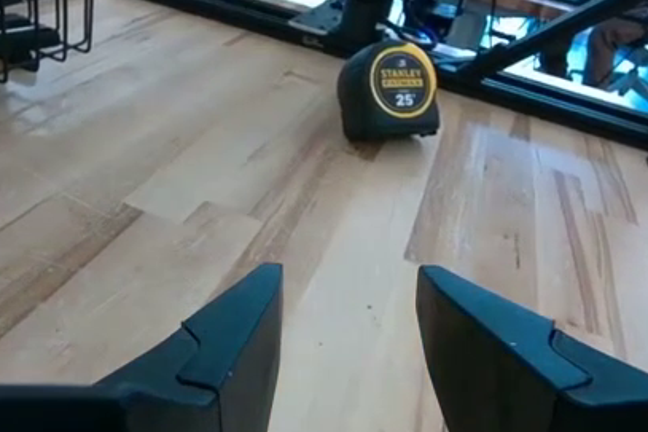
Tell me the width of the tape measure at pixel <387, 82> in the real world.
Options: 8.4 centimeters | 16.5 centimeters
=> 8.4 centimeters
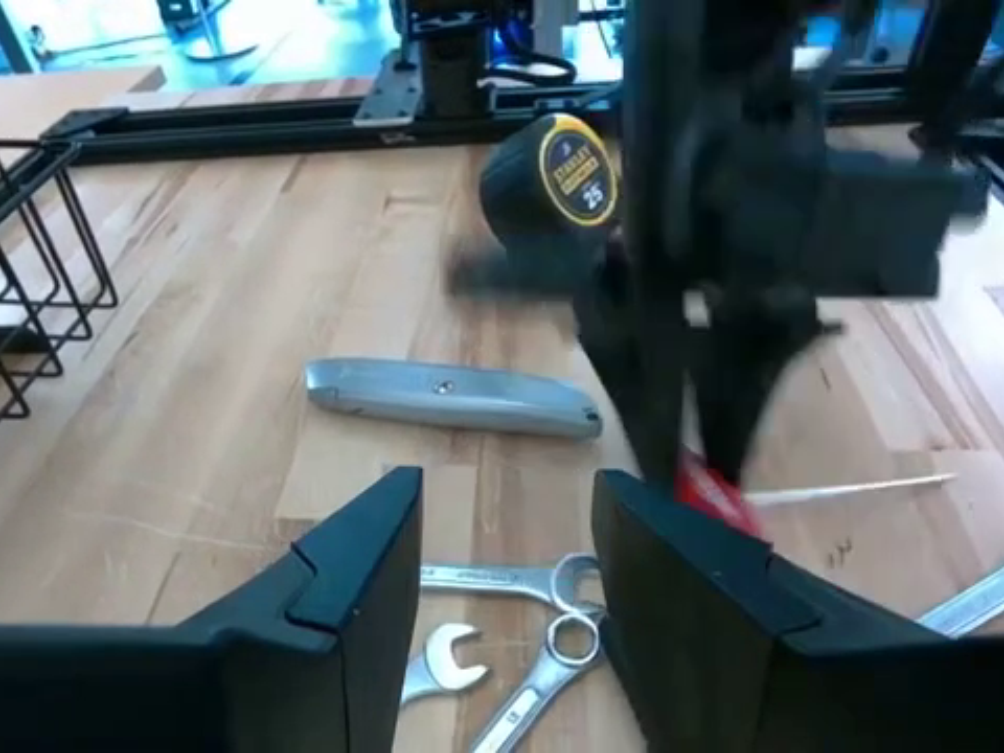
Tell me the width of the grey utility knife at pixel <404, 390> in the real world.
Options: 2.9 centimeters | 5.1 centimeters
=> 2.9 centimeters
